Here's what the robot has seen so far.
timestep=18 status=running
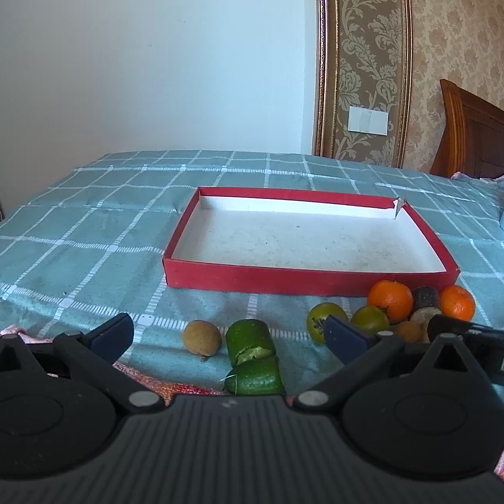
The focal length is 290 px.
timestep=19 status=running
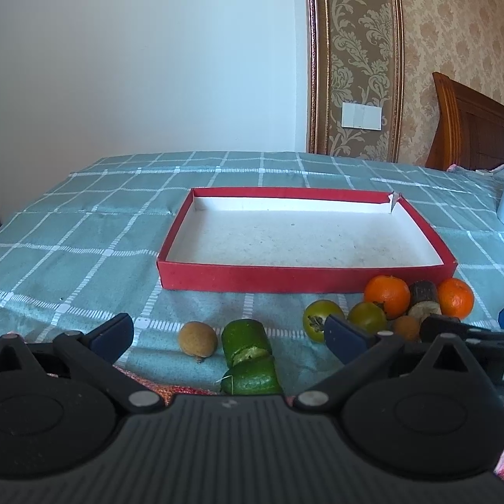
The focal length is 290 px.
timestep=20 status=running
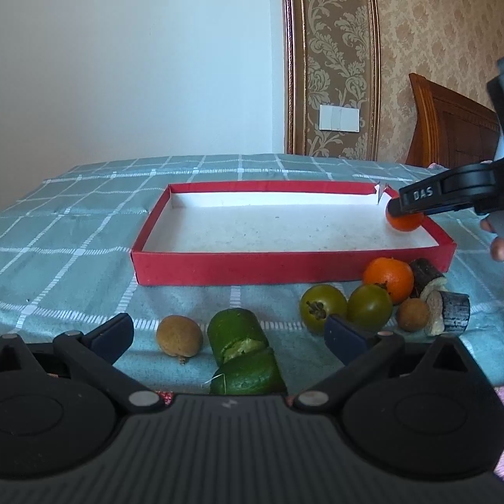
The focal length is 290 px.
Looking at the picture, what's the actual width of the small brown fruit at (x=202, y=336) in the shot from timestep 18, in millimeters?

29

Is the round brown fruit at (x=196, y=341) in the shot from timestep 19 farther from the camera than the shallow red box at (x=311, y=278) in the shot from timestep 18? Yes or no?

no

